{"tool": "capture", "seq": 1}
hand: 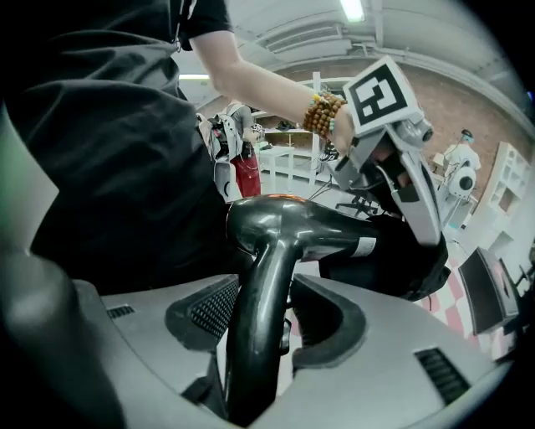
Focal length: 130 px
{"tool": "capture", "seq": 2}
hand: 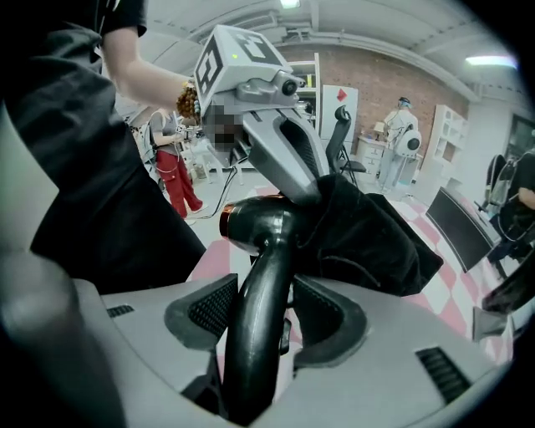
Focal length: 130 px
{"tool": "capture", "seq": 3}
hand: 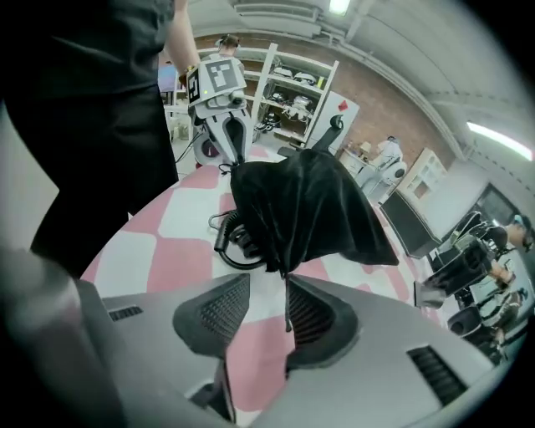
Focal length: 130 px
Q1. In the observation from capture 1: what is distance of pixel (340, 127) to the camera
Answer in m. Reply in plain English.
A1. The scene depth at pixel (340, 127) is 0.13 m.

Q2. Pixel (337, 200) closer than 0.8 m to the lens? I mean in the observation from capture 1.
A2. No.

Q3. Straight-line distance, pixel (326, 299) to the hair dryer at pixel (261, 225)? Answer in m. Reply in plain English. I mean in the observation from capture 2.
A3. The direct distance between pixel (326, 299) and the hair dryer at pixel (261, 225) works out to 0.08 m.

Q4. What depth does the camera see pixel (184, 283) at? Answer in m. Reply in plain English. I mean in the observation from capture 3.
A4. The z-distance from the camera to pixel (184, 283) is 0.10 m.

